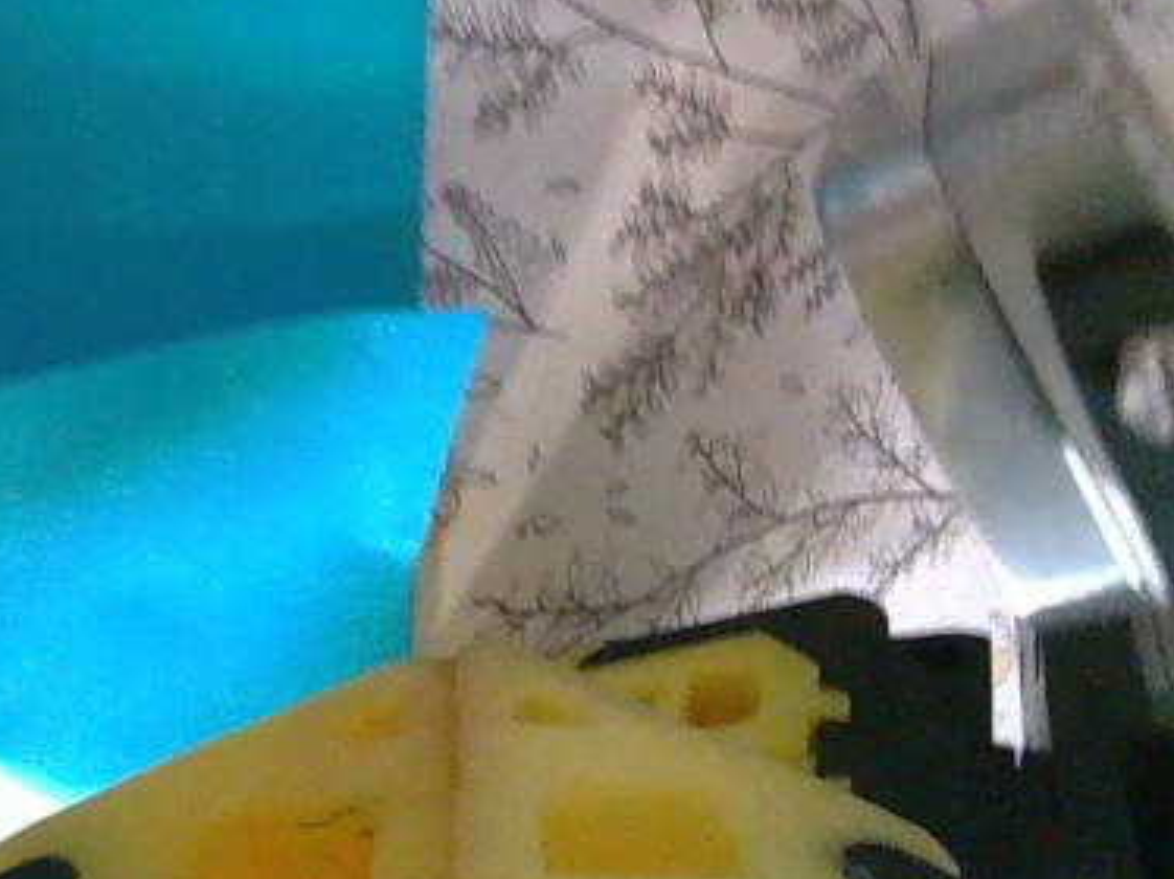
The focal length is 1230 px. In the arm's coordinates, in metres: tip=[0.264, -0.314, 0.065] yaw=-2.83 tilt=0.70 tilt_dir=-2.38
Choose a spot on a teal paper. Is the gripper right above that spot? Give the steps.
Teal paper: pixel (80, 569)
Spot straight below the gripper: (209, 544)
Gap right in the image: about -0.014 m
Gap up in the image: about 0.000 m
Image right, in the arm's axes = (cos(yaw), sin(yaw)) = (cos(-2.83), sin(-2.83)) = (-0.952, -0.307)
Image up, in the arm's axes = (-sin(yaw), cos(yaw)) = (0.307, -0.952)
Move = gap right * image right + gap up * image up = -0.014 * (-0.952, -0.307) + 0.000 * (0.307, -0.952) = (0.013, 0.004) m
Goal = tip + move = (0.264, -0.314) + (0.013, 0.004) = (0.277, -0.310) m
Length of the move = sqrt(0.013^2 + 0.004^2) = 0.014 m
Lined up (within 0.02 m)? 0.014 < 0.02, so yes
